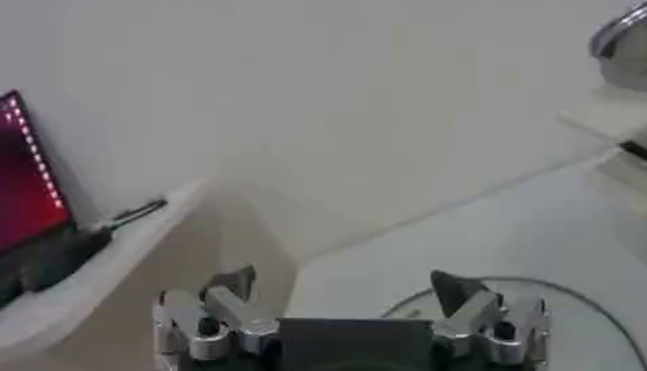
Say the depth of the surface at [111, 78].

708 mm or so.

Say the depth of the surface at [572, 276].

467 mm or so.

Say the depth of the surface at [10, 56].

715 mm or so.

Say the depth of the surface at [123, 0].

661 mm or so.

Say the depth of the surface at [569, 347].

397 mm or so.

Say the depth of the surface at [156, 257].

826 mm or so.

